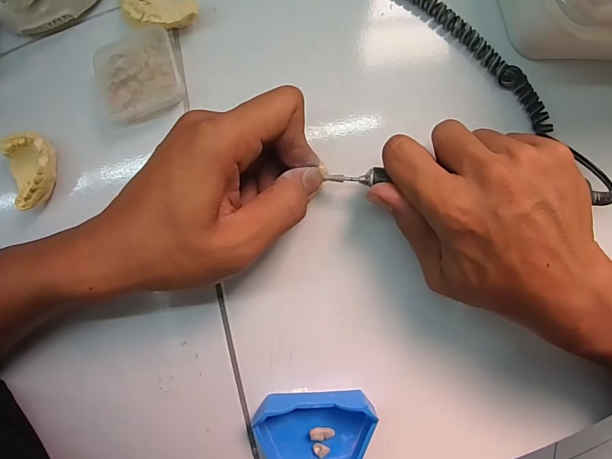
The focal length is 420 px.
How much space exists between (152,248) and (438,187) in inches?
5.55

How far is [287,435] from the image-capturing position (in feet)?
0.868

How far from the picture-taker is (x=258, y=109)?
0.644 ft

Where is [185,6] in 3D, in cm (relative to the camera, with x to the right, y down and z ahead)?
(-7.6, -14.5, 23.8)

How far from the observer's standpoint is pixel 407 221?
0.739ft

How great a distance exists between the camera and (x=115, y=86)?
243mm

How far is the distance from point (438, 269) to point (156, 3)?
0.812ft

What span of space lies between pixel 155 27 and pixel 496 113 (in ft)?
0.782

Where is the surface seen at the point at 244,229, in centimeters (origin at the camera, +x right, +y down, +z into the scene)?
(-3.0, 0.0, 20.0)

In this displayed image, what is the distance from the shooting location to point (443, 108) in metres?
0.263

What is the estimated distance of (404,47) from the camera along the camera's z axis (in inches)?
10.27

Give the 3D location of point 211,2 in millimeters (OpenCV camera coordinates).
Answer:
(-63, -158, 257)

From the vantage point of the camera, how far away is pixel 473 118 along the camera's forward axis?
26.2 centimetres

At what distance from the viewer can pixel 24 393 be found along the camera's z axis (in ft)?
0.902

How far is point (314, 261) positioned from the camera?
26.5cm
